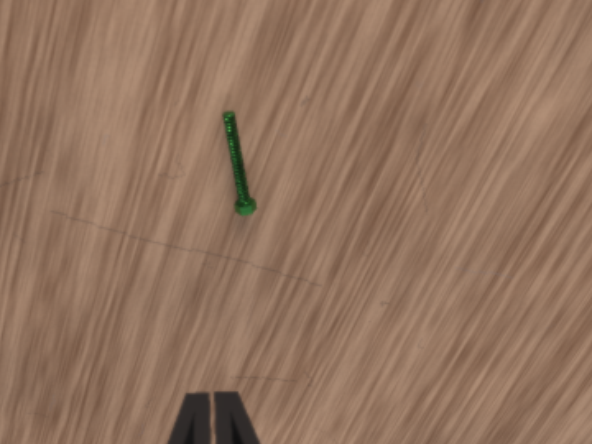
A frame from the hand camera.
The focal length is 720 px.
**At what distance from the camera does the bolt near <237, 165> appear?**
0.17 m

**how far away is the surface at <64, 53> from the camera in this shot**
0.15 m

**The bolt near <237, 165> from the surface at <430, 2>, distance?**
0.05 m

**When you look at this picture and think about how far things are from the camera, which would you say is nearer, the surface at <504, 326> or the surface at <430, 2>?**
the surface at <430, 2>

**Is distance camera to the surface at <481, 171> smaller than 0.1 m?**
no

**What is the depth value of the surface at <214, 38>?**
0.16 m

